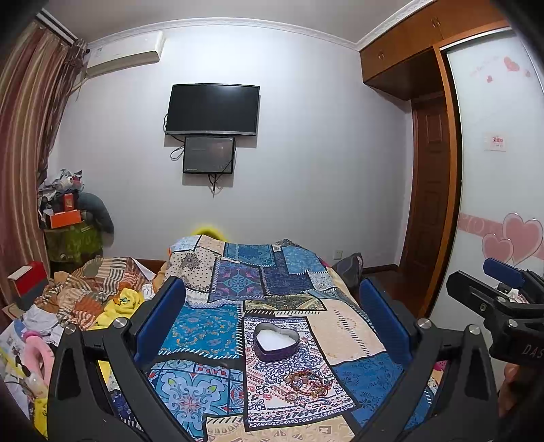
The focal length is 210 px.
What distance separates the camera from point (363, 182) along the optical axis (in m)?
1.89

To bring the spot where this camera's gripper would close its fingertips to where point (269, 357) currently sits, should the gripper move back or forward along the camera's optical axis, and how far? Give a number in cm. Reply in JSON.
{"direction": "forward", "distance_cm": 21.9}

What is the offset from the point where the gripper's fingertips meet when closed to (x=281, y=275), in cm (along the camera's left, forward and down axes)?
(-4.1, 78.1, 21.9)

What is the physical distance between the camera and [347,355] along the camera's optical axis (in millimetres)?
370

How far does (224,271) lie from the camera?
0.84 metres

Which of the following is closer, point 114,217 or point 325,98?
point 114,217

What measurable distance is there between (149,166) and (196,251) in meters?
1.08

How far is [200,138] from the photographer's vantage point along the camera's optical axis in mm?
1461

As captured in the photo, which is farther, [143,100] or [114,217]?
[114,217]

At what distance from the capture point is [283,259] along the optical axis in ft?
3.34

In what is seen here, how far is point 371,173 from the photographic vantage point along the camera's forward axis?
1.89m

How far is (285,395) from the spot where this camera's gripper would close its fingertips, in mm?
300

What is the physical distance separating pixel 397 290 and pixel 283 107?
80.16 inches

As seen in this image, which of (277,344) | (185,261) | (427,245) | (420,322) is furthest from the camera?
(427,245)

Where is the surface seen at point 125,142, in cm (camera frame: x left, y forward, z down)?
(126.8, 138.4, -65.5)

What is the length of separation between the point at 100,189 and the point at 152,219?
0.62 metres

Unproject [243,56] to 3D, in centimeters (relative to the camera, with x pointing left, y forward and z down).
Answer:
(25.5, 143.8, -144.8)

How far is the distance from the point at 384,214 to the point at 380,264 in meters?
0.60

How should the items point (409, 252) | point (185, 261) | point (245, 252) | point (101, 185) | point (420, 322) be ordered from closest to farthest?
point (420, 322), point (185, 261), point (245, 252), point (101, 185), point (409, 252)

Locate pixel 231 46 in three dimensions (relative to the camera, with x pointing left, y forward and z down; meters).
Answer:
(0.374, 1.387, -1.571)

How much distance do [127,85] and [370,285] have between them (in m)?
2.20

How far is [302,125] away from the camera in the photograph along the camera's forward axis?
1.67 metres

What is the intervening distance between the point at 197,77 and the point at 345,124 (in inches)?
55.47

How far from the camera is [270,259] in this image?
3.370 ft

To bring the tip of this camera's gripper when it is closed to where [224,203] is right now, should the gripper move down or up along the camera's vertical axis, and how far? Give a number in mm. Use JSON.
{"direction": "up", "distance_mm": 161}

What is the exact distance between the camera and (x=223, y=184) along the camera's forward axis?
163.7 centimetres
